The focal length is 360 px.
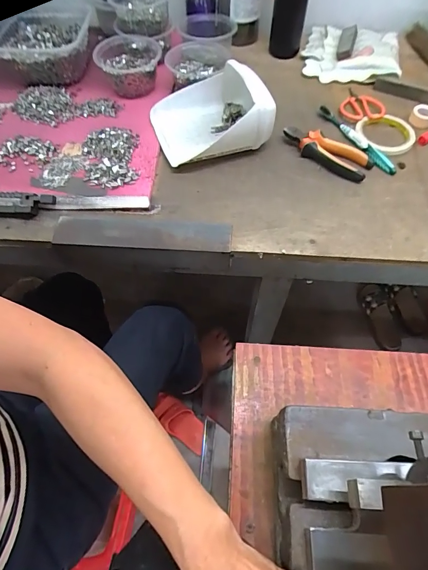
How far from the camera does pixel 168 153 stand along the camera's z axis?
24.25 inches

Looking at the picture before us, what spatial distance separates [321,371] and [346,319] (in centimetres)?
82.2

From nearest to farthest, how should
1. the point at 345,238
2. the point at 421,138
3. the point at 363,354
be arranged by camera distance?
the point at 363,354, the point at 345,238, the point at 421,138

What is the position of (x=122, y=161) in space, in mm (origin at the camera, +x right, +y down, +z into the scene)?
(-143, -193, 557)

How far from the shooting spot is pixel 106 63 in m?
0.630

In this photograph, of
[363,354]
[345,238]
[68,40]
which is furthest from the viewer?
[68,40]

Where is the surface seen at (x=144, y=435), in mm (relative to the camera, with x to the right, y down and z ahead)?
(-59, 127, 301)

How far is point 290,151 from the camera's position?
1.942 feet

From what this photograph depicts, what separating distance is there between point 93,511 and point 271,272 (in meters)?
0.413

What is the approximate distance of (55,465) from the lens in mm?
458

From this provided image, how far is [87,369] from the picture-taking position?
0.311 m

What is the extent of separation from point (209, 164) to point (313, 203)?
178 mm

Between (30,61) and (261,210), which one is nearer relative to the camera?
(261,210)

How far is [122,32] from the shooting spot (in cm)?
65.7

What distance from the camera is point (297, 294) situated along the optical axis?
3.884 ft

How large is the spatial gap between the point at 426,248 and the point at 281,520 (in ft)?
1.274

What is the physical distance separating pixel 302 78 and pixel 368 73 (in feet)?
0.401

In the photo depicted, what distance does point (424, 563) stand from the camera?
0.469ft

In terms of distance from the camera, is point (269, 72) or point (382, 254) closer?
point (382, 254)

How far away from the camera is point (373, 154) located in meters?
0.573

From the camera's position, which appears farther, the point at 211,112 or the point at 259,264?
the point at 211,112

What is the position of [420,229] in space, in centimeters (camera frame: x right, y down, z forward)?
(29.2, -7.9, 50.5)

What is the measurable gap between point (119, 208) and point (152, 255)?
91mm
